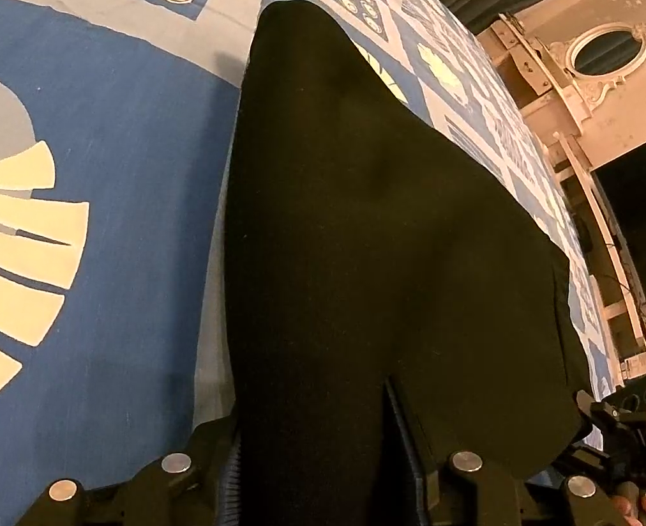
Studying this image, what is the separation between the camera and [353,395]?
103mm

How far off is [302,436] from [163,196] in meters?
0.09

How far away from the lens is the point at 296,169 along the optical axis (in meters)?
0.13

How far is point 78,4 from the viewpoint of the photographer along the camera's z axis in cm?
13.4

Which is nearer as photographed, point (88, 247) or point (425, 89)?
point (88, 247)

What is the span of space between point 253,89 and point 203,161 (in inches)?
1.47

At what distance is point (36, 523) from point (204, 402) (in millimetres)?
66

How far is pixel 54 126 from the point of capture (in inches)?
4.27

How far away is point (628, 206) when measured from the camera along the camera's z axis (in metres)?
1.57

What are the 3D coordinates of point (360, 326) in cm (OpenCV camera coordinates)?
(1.2, 2.0, 11.9)

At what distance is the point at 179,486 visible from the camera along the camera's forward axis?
0.07 m

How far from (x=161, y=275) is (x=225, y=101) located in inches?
3.92

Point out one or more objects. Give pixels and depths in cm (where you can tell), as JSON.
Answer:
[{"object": "black pants", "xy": [371, 259]}, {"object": "blue patterned bedspread", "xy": [1, 131], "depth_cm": 9.3}]

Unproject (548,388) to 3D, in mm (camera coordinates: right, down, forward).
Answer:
(139, 74, 203)

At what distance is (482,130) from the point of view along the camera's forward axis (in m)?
0.54

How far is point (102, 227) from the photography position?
10.9cm

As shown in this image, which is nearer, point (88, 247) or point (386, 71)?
point (88, 247)

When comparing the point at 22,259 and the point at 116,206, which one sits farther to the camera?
the point at 116,206
